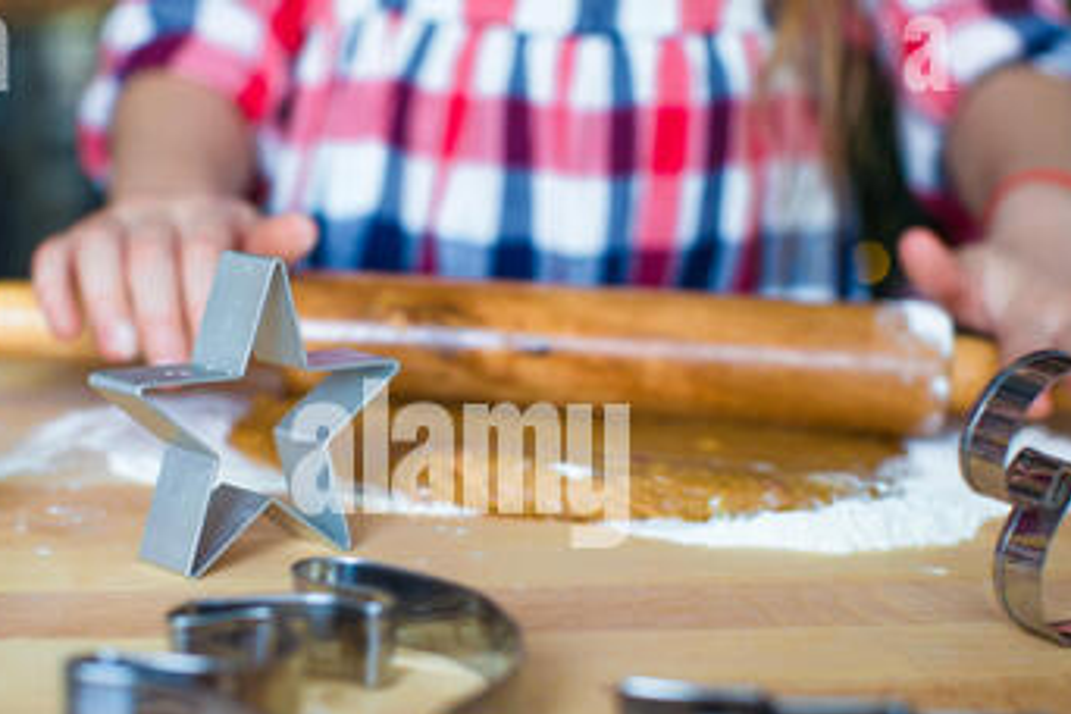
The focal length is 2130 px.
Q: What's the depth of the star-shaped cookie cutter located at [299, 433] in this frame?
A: ~57.5cm.
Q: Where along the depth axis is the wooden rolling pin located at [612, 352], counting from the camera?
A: ~69.2cm.
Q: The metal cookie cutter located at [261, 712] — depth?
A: ~44.6cm.
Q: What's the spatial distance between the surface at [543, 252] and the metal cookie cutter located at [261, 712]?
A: ~48.0cm.
